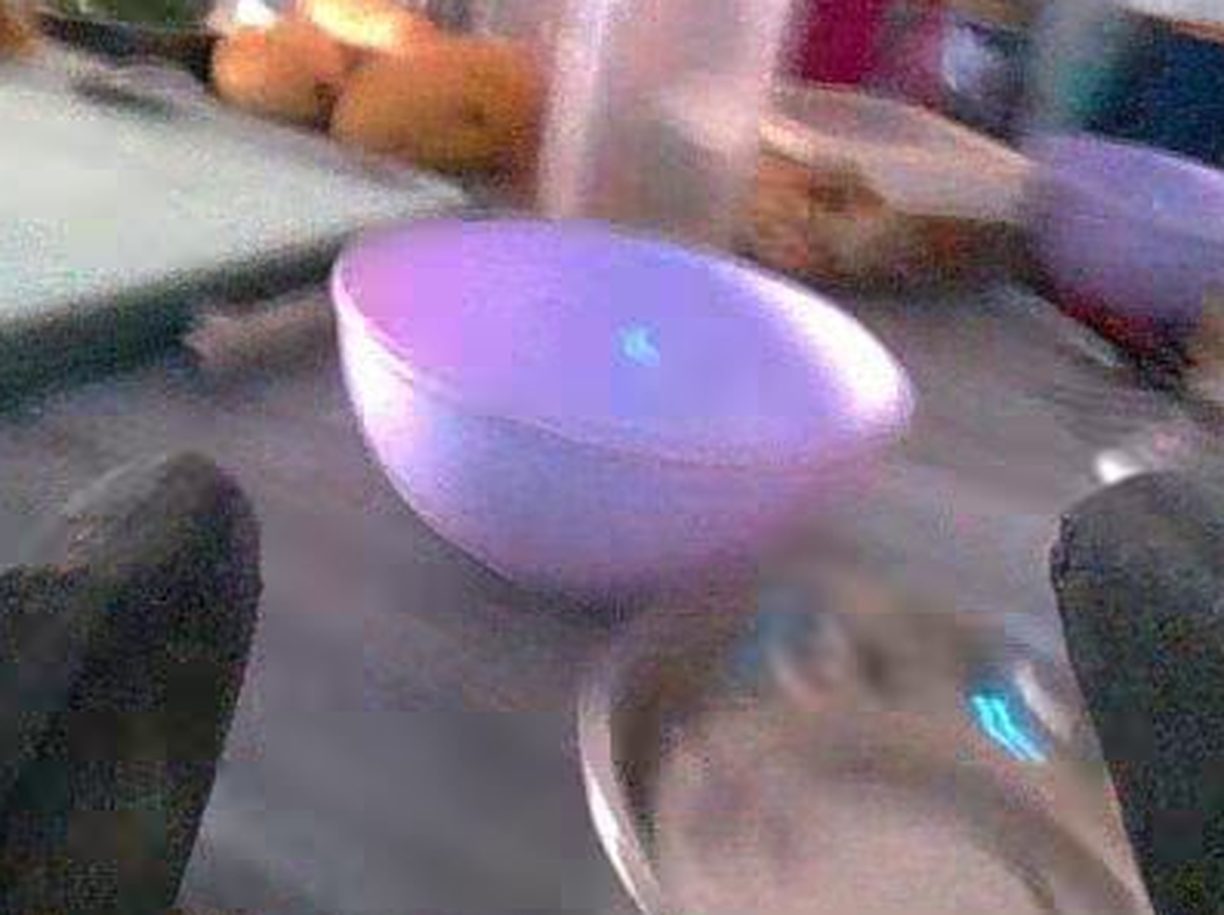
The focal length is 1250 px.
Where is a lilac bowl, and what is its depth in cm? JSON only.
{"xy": [612, 389], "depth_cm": 34.7}
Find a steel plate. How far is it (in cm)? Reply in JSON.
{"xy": [901, 867], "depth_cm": 23.2}
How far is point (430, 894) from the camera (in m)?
0.22
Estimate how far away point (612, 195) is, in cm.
46.3
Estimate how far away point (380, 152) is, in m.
0.57
